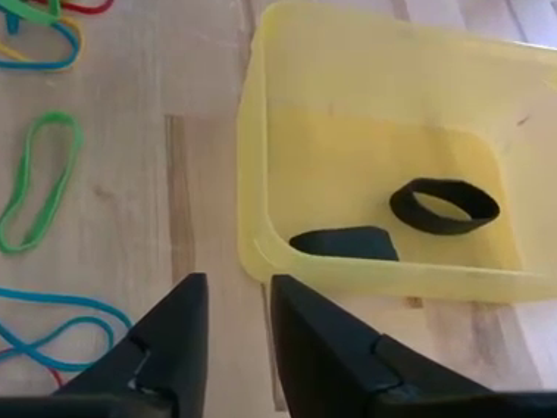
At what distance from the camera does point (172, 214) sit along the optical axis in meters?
0.236

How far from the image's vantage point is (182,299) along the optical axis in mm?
90

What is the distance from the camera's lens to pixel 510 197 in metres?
0.309

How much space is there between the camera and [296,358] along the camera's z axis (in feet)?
0.306

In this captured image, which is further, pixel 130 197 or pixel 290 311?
pixel 130 197

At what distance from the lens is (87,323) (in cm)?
20.2

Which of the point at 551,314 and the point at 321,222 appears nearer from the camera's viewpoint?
the point at 321,222

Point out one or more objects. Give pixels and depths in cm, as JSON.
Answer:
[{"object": "bin", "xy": [428, 177], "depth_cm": 29.7}]

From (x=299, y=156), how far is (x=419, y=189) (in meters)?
0.068

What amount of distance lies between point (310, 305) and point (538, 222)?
0.797 ft

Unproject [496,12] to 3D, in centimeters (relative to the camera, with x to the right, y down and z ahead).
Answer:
(15.8, -14.5, 38.3)

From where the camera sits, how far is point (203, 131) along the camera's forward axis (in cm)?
26.1

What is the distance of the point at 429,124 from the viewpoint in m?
0.312

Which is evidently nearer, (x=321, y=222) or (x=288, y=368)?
(x=288, y=368)

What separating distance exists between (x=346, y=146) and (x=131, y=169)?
124 mm

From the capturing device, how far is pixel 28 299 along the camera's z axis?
7.71 inches

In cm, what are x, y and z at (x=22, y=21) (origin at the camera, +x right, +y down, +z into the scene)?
(-14.2, -10.5, 25.0)
